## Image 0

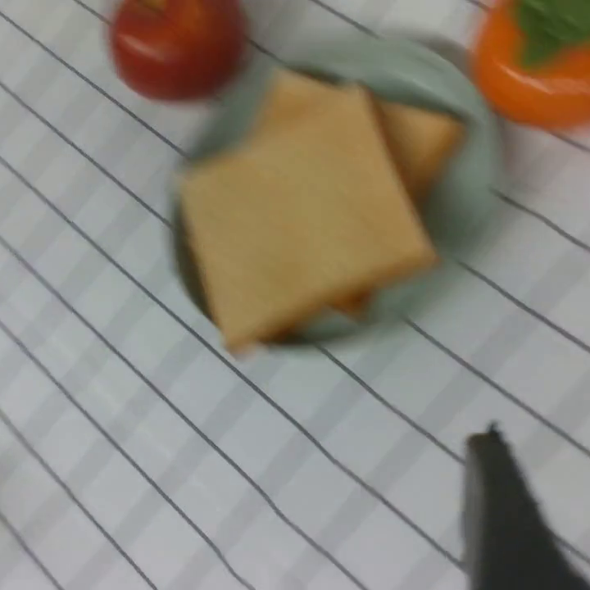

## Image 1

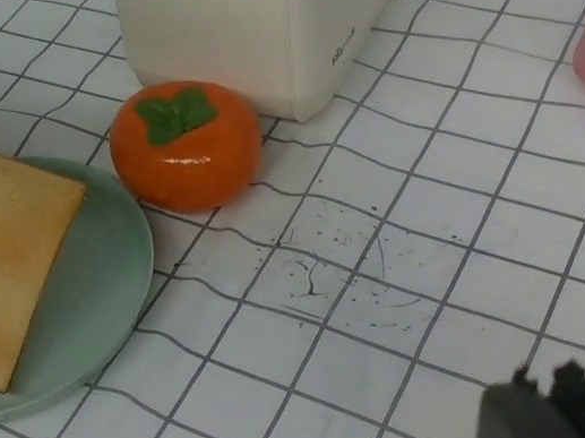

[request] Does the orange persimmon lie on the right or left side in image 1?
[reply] Left.
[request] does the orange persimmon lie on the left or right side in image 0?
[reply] Right.
